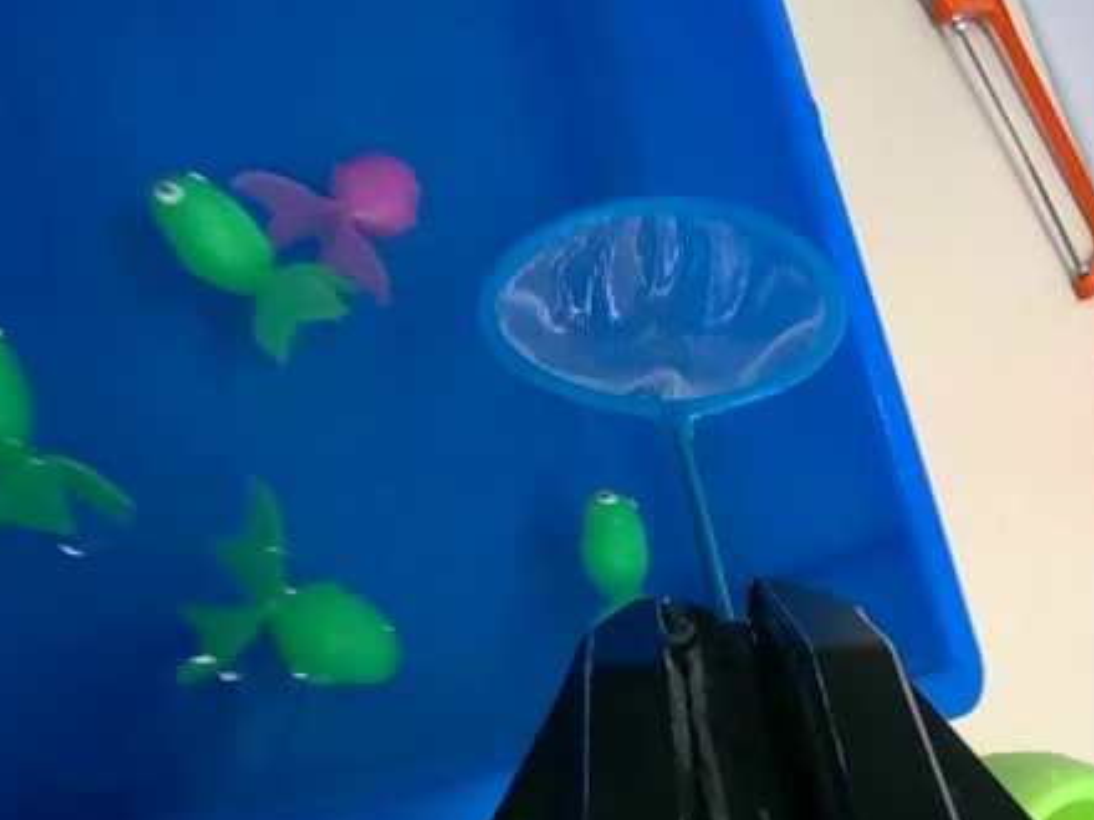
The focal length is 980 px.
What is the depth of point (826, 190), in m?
0.214
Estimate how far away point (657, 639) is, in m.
0.078
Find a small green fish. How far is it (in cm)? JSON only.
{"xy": [612, 547], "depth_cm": 21.3}
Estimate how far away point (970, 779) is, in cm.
6.6
